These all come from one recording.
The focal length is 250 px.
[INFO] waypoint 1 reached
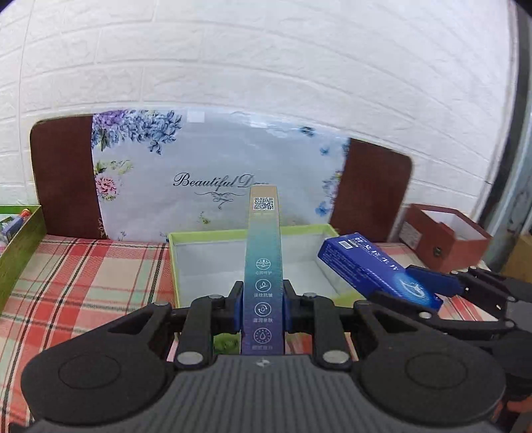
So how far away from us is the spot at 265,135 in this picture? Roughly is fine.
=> 0.41 metres
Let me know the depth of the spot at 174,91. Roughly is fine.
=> 0.35 metres
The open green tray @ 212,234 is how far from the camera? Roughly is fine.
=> 0.36 metres
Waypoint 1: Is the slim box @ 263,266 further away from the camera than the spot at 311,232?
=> Nope
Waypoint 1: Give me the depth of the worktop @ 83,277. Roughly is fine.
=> 0.34 metres
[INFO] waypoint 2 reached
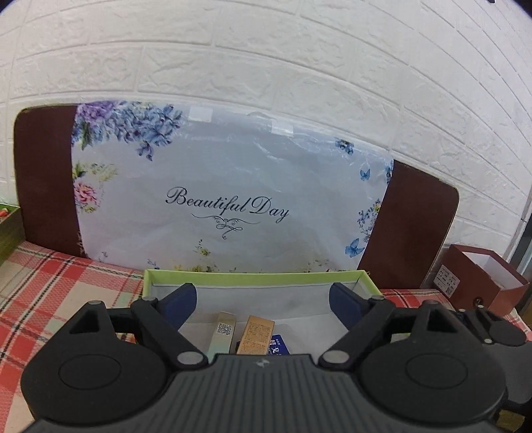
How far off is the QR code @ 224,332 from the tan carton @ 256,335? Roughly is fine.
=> 0.03 metres
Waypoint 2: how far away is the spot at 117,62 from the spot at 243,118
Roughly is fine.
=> 0.20 metres
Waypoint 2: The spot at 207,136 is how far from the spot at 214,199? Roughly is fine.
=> 0.08 metres
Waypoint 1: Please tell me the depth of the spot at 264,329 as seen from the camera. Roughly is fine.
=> 0.11 metres
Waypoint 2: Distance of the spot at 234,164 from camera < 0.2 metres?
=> Nope
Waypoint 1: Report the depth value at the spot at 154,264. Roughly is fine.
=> 0.41 metres
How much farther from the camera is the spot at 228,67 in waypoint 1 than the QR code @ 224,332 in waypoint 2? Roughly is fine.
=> 0.10 metres
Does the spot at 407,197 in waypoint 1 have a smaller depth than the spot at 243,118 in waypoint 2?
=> Nope
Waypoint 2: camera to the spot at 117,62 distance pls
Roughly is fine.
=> 0.24 metres
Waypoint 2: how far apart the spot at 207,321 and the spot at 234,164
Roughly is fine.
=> 0.20 metres
